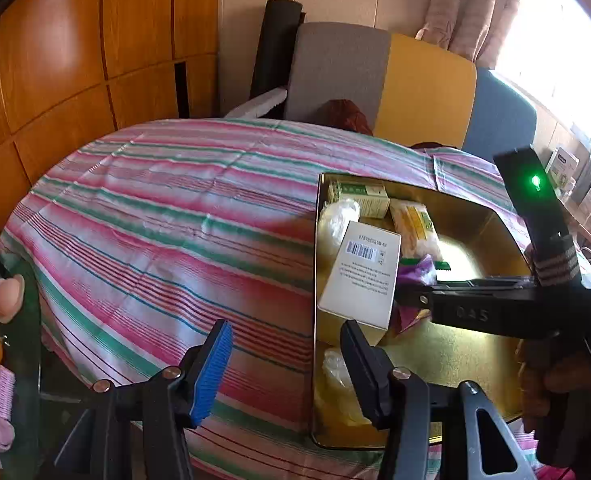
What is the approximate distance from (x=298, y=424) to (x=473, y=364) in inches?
7.12

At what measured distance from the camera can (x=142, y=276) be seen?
22.3 centimetres

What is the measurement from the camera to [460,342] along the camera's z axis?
196mm

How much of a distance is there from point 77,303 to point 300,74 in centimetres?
104.3

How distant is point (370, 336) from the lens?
0.154 metres

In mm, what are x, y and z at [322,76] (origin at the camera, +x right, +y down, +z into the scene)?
(114, -659, 843)

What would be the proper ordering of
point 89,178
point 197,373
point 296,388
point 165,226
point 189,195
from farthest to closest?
point 89,178 → point 189,195 → point 165,226 → point 296,388 → point 197,373

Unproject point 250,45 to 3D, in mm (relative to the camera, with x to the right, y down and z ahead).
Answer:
(-220, -1031, 1001)

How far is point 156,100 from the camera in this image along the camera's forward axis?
802mm

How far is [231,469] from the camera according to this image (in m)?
0.115

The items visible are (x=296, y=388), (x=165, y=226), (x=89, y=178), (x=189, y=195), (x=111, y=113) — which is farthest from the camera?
(x=111, y=113)

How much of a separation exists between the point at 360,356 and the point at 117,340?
209 mm

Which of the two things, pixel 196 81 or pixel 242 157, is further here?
pixel 196 81

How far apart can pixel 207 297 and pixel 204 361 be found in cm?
14.5

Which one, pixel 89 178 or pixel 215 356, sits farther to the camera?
pixel 89 178

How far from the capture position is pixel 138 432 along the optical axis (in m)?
0.119

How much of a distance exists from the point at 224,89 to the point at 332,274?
1.418 meters

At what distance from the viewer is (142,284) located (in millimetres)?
215

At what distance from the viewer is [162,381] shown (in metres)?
0.064

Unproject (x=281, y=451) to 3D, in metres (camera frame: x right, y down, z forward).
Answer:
(-0.008, 0.149, 0.129)

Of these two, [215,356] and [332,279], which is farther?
[332,279]

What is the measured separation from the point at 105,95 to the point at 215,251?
806mm

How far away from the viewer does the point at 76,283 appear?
20.2 cm
